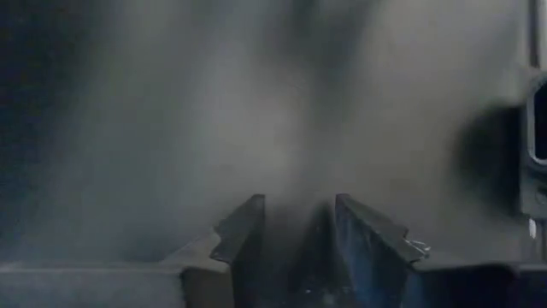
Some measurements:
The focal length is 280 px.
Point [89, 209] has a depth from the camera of 4.3 in.
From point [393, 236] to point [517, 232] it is 3.9 in.
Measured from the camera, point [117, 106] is 4.8 in away.
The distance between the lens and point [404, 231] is 2.9 in.
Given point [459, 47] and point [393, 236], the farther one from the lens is point [459, 47].
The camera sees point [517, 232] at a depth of 5.0 in.
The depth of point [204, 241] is 2.6 in.
